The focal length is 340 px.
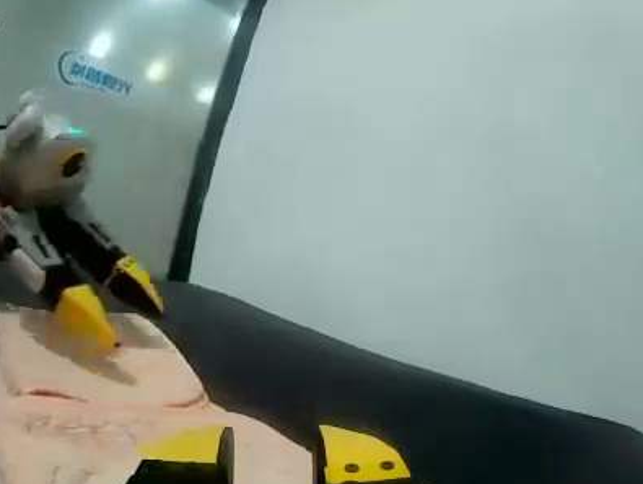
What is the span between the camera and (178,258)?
1.052 metres

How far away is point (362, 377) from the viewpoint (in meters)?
0.440

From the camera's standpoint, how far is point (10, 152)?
16.8 centimetres

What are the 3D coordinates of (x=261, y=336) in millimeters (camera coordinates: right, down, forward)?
(-97, 154, 542)

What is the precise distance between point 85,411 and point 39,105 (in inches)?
8.63

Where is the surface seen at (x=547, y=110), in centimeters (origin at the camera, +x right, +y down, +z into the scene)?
(43.9, -25.7, 52.1)

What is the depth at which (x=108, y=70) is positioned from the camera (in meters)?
0.765

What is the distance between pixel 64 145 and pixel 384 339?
615 millimetres

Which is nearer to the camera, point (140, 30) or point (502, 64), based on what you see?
point (502, 64)

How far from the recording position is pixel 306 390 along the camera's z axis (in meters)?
0.342

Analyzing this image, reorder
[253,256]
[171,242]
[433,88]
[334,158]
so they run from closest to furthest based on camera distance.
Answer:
1. [433,88]
2. [334,158]
3. [253,256]
4. [171,242]

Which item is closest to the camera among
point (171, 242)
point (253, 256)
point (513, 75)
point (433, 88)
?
point (513, 75)

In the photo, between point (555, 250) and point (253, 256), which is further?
point (253, 256)

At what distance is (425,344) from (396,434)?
1.161ft

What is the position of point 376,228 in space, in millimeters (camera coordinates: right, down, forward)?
(115, -28, 707)

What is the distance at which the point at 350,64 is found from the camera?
82.0cm

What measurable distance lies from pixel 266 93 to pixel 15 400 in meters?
1.033

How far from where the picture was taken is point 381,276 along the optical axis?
68.4 cm

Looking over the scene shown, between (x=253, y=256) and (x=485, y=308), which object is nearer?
(x=485, y=308)

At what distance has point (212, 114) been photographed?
1071 mm

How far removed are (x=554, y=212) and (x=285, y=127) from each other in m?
0.701

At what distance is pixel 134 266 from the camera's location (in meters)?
0.254

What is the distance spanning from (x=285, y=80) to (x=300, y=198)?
1.306 ft
